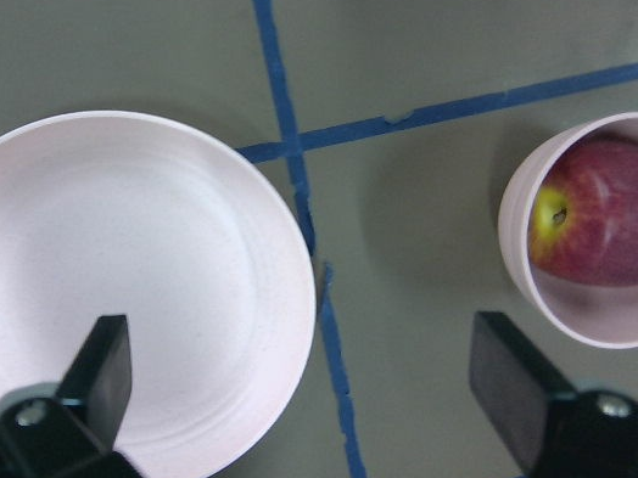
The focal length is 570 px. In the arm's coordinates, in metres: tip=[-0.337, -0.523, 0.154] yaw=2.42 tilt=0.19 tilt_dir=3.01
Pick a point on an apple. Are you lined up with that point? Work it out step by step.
Apple: at (582, 239)
Going straight down, the gripper lands at: (242, 240)
Error right in the picture ≈ 0.162 m
Error up in the picture ≈ 0.003 m
Picture right, in the arm's axes = (cos(yaw), sin(yaw)) = (cos(2.42), sin(2.42)) = (-0.751, 0.661)
Picture up, in the arm's axes = (-sin(yaw), cos(yaw)) = (-0.661, -0.751)
Move = error right × picture right + error up × picture up = 0.162 × (-0.751, 0.661) + 0.003 × (-0.661, -0.751) = (-0.124, 0.105) m
New position = tip + move = (-0.337, -0.523) + (-0.124, 0.105) = (-0.461, -0.418) m
Distance to move = √((-0.124)² + 0.105²) = 0.162 m
Lined up (within 0.02 m)? 0.162 ≥ 0.02, so no
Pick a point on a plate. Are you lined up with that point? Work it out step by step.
Plate: at (82, 217)
Going straight down, the gripper lands at: (242, 240)
Error right in the picture ≈ -0.082 m
Error up in the picture ≈ 0.014 m
Picture right, in the arm's axes = (cos(yaw), sin(yaw)) = (cos(2.42), sin(2.42)) = (-0.751, 0.661)
Picture up, in the arm's axes = (-sin(yaw), cos(yaw)) = (-0.661, -0.751)
Move = error right × picture right + error up × picture up = -0.082 × (-0.751, 0.661) + 0.014 × (-0.661, -0.751) = (0.052, -0.065) m
New position = tip + move = (-0.337, -0.523) + (0.052, -0.065) = (-0.285, -0.588) m
Distance to move = √(0.052² + (-0.065)²) = 0.083 m
Lined up (within 0.02 m)? 0.083 ≥ 0.02, so no
